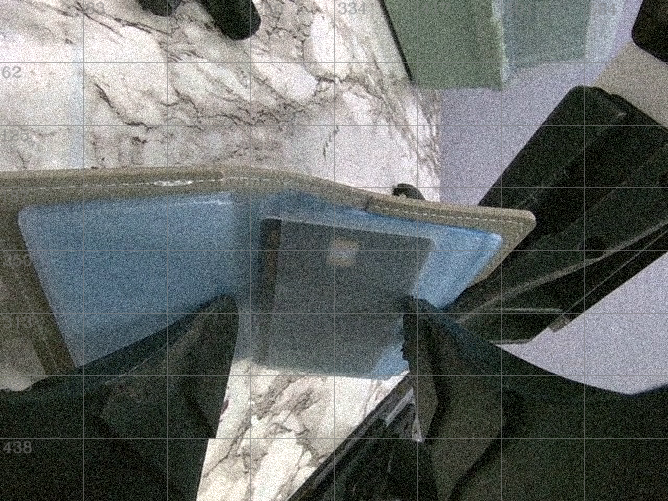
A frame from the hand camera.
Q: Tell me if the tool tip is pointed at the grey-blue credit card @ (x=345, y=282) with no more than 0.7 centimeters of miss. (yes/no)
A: No.
